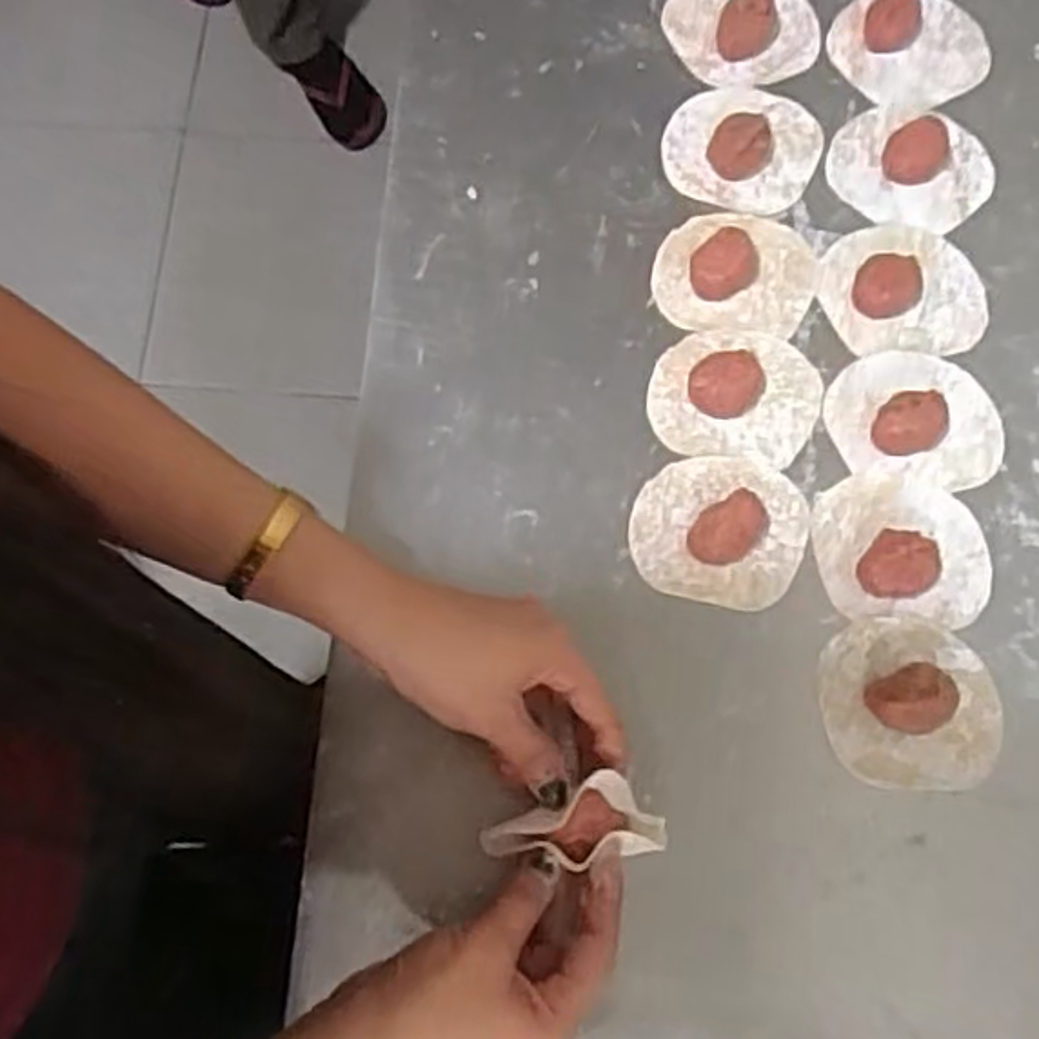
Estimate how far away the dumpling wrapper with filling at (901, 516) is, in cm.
51.7
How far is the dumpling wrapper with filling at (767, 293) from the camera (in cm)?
56.5
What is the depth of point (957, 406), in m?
0.532
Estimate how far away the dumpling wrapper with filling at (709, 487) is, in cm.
52.5
